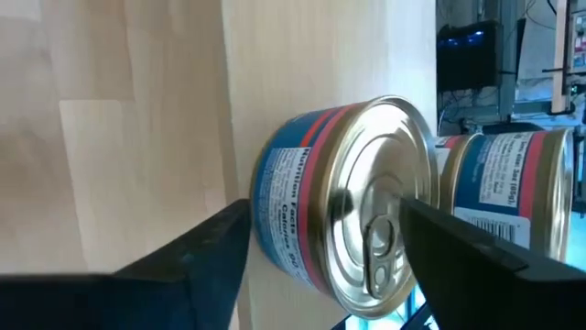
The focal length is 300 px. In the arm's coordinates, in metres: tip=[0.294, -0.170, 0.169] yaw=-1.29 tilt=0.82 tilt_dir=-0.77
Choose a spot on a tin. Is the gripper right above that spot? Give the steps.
Tin: at (343, 202)
Where the gripper would land: (320, 216)
Error right in the picture: about -0.003 m
Error up in the picture: about 0.007 m
Picture right, in the arm's axes = (cos(yaw), sin(yaw)) = (cos(-1.29), sin(-1.29)) = (0.277, -0.961)
Picture up, in the arm's axes = (-sin(yaw), cos(yaw)) = (0.961, 0.277)
Move = error right * picture right + error up * picture up = -0.003 * (0.277, -0.961) + 0.007 * (0.961, 0.277) = (0.006, 0.005) m
Goal = tip + move = (0.294, -0.170) + (0.006, 0.005) = (0.300, -0.165) m
Length of the move = sqrt(0.006^2 + 0.005^2) = 0.008 m
Lined up (within 0.02 m)? 0.008 < 0.02, so yes
